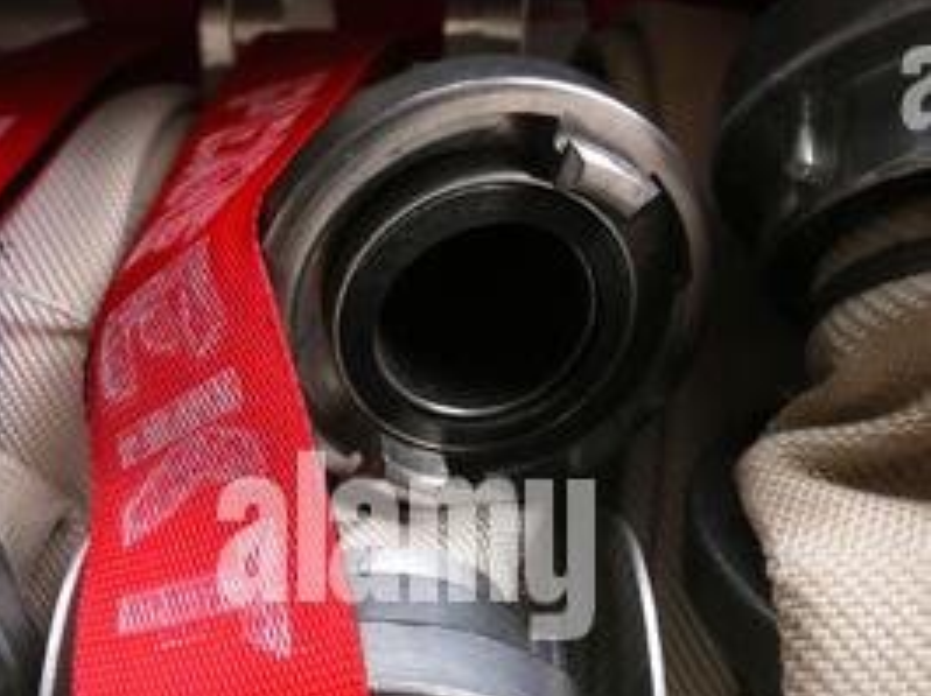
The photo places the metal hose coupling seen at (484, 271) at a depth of 22 in.
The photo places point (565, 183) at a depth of 19 in.
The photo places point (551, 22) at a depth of 30 in.
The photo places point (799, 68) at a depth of 18 in.
